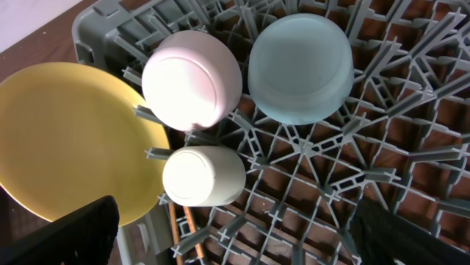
gripper aperture needed for the small white cup at 204,174 in cm? Digits only.
5.7
For this image, determine the depth of the small white cup at 204,174. Answer in cm. Digits only.
22.6
